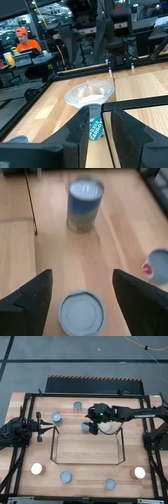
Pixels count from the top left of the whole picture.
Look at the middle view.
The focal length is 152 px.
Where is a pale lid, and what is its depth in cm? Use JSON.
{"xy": [82, 312], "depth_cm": 21.0}
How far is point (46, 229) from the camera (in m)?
0.349
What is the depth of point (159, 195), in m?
0.414
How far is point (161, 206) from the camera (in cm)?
40.1
